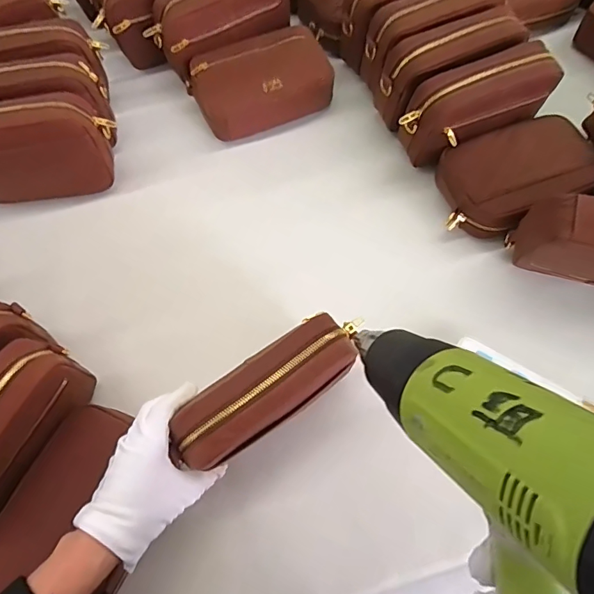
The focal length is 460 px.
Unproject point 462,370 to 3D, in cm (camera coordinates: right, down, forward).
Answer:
(9.5, 4.2, 26.3)

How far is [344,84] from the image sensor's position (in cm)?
69.1

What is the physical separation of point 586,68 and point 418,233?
38.6 cm

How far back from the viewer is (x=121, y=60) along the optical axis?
2.391 feet

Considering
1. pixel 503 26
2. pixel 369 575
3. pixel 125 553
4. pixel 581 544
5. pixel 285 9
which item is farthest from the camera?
pixel 285 9

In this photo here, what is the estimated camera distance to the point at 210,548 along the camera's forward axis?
0.483 metres

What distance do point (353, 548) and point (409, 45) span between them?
0.579m

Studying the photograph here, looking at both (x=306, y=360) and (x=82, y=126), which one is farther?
(x=82, y=126)

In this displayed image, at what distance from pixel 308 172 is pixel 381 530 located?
1.482ft

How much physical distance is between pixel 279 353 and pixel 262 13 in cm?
49.9

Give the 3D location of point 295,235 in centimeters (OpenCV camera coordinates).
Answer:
(-0.2, -8.2, 61.5)

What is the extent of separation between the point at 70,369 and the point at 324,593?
1.119 feet

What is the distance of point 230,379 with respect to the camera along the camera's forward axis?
17.02 inches

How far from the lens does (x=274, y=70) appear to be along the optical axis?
63.2 centimetres

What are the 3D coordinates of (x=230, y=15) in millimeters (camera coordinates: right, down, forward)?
(-92, -386, 631)

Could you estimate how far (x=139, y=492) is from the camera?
0.385 metres

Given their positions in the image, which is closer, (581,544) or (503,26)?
(581,544)

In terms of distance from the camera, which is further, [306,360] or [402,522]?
[402,522]

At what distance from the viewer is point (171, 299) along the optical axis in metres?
0.600

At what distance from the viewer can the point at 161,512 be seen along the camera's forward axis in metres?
0.393

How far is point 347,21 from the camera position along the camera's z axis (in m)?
0.627

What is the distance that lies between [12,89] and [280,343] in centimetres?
45.6

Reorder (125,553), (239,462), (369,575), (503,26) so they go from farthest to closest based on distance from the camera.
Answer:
(503,26)
(239,462)
(369,575)
(125,553)
